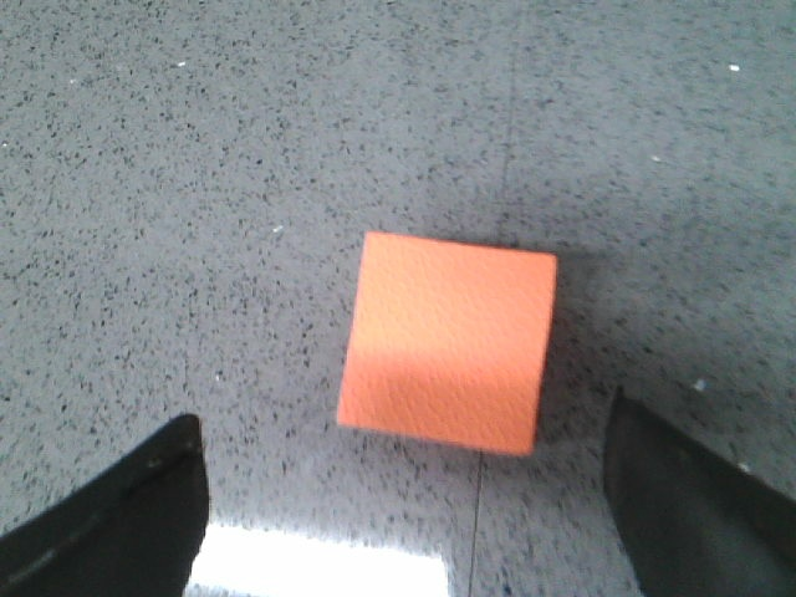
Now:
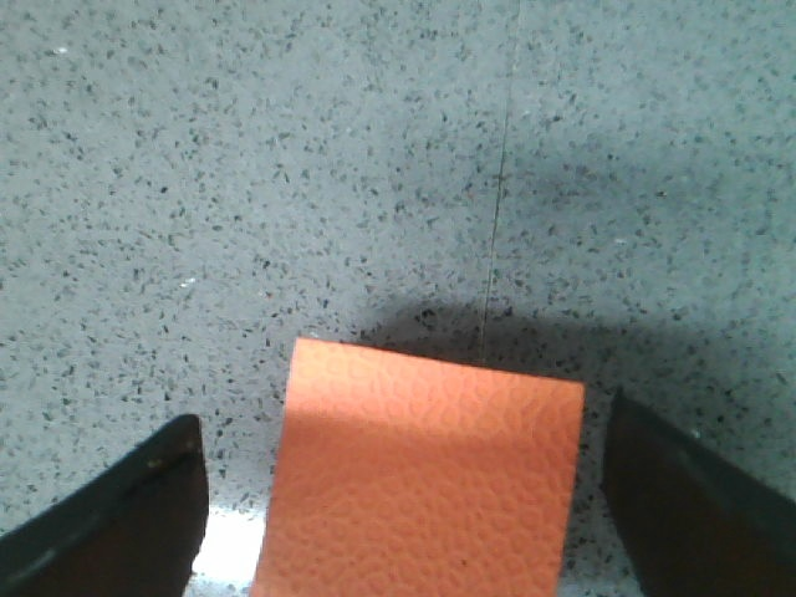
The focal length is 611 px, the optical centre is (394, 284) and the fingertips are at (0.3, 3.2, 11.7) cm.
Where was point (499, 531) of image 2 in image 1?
[501, 348]
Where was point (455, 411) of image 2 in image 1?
[471, 275]
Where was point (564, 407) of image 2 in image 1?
[543, 271]
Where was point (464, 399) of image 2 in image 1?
[477, 268]
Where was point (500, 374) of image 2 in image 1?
[501, 252]
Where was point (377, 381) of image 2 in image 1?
[420, 258]
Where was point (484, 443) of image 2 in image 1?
[491, 294]
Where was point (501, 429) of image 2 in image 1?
[502, 285]
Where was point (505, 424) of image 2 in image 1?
[504, 282]
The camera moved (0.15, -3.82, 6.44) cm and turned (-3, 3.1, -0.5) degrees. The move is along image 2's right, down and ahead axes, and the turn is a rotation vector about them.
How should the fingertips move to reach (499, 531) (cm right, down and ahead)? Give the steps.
In image 1: (501, 348)
Lens distortion: small
Corrected for the turn = (501, 348) rotated by (3, -3.1, 0.5) degrees = (466, 316)
Parallax in y = 316 − 531 = -215 px
Pixels from centre = 316 − 284 = 32 px
Depth = (focal length × move down − pixels from centre × move ahead) / parallax = (611 × (-3.82) − 32 × 6.44) / (-215) = (-2334.02 − 206.08) / (-215) = -2540.1 / (-215) = 11.8 cm
Right of the camera = (x − centre x) × depth / focal length = (499 − 394) × 11.8 / 611 = 2.0 cm
Down from the camera = (y − centre y) × depth / focal length = (531 − 284) × 11.8 / 611 = 4.8 cm
From the fingertips = (right, down, depth) − fingertips = (2.0, 4.8, 11.8) − (0.3, 3.2, 11.7) = (1.7, 1.6, 0.1) cm
Would the fingertips close on that exact spot? maybe
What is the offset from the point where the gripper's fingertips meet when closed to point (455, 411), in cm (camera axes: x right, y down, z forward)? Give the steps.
In image 1: (471, 275)
Lens distortion: small
Corrected for the turn = (471, 275) rotated by (3, -3.1, 0.5) degrees = (438, 244)
Parallax in y = 244 − 411 = -167 px
Pixels from centre = 244 − 284 = -40 px
Depth = (focal length × move down − pixels from centre × move ahead) / parallax = (611 × (-3.82) − (-40) × 6.44) / (-167) = (-2334.02 − (-257.6)) / (-167) = -2076.42 / (-167) = 12.4 cm
Right of the camera = (x − centre x) × depth / focal length = (455 − 394) × 12.4 / 611 = 1.2 cm
Down from the camera = (y − centre y) × depth / focal length = (411 − 284) × 12.4 / 611 = 2.6 cm
From the fingertips = (right, down, depth) − fingertips = (1.2, 2.6, 12.4) − (0.3, 3.2, 11.7) = (0.9, -0.6, 0.7) cm
Would the fingertips close on that exact spot? maybe
